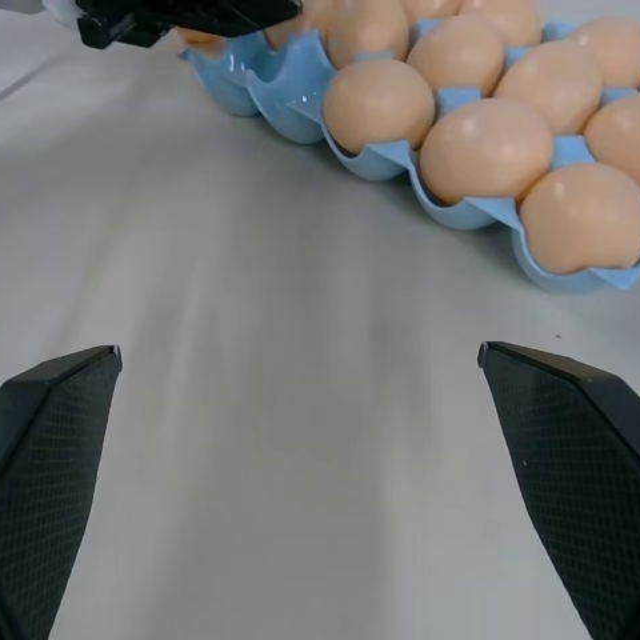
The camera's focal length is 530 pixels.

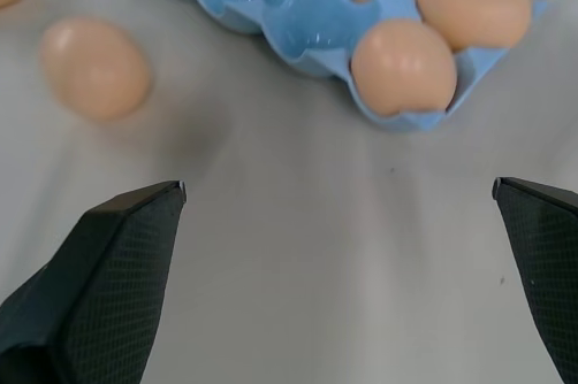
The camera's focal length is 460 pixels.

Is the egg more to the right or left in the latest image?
Left.

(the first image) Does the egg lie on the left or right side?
Right.

